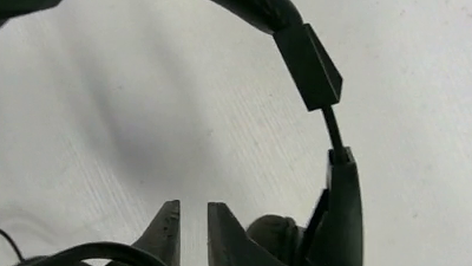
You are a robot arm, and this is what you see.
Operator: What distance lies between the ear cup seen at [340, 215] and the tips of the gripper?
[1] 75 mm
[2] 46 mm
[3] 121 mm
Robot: [2]
